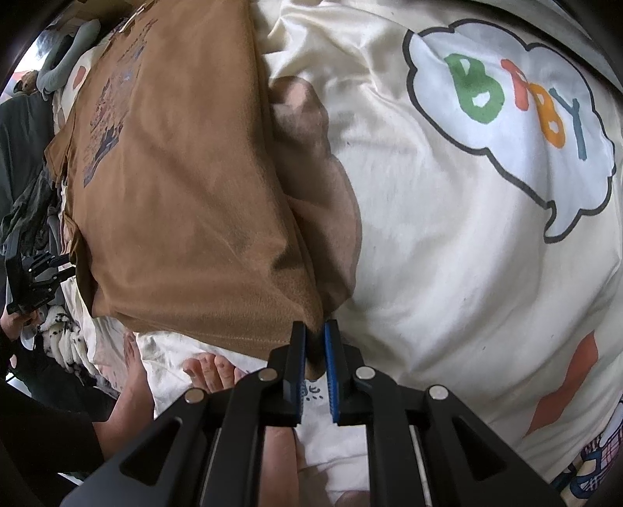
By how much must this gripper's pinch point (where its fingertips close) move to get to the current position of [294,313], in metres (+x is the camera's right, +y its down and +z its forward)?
(-0.011, -0.009, 0.001)

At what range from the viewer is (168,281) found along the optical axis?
6.83 inches

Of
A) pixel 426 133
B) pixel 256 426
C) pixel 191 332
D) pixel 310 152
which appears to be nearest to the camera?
pixel 256 426

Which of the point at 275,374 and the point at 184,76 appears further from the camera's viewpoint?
the point at 184,76

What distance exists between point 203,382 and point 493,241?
0.24 m

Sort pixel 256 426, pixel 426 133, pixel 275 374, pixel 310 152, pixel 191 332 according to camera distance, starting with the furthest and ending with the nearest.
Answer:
pixel 191 332
pixel 310 152
pixel 426 133
pixel 275 374
pixel 256 426

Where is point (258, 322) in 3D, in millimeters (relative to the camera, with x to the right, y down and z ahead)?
(-33, 36, 141)

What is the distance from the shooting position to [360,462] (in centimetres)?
14.6

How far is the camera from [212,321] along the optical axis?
15.3 centimetres

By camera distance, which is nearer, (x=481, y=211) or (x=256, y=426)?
(x=256, y=426)

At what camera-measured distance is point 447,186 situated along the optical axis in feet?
0.34

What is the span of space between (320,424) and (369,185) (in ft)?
0.58

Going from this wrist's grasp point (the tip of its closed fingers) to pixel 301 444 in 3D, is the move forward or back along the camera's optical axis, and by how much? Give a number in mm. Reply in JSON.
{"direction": "forward", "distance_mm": 47}

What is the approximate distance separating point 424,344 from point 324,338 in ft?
0.18

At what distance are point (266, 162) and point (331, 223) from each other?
0.05 meters

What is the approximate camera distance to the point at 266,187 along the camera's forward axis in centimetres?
12.5

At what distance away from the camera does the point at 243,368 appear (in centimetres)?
17.1

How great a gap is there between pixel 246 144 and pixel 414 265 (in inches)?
4.58

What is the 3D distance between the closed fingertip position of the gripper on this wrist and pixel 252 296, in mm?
42

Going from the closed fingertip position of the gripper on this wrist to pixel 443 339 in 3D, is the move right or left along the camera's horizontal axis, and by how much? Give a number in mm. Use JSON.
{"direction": "right", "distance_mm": 68}

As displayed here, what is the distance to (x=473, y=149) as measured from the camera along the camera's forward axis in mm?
92

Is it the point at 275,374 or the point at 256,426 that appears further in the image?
the point at 275,374

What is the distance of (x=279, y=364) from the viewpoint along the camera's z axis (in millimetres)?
87

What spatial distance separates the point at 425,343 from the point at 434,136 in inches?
4.33

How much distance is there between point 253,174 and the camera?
12.7cm

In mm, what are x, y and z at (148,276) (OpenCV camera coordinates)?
(-152, 12, 184)

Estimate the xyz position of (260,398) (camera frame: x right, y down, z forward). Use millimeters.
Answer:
(-17, 44, 67)
